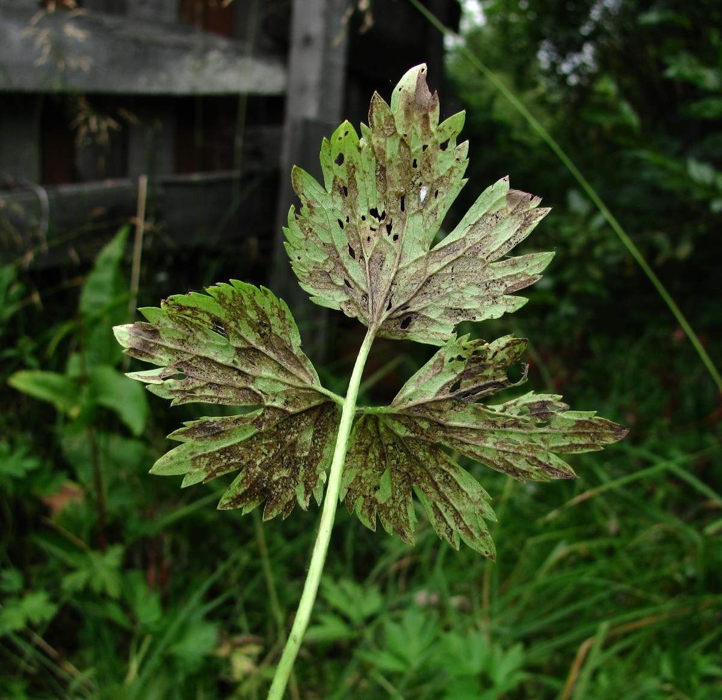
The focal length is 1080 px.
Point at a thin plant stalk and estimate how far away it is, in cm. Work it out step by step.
Location: (138, 244)
Edges: (130, 316), (144, 175)
Apparent size = √((144 - 130)² + (316 - 175)²) = 142 px
Real size ≈ 8.0 cm
Distance from the camera = focal length × real size / apparent size = 1080 × 8.0 / 142 = 60.8 cm
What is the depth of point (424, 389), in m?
0.150
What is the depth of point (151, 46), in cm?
73.8
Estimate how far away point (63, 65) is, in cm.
66.1
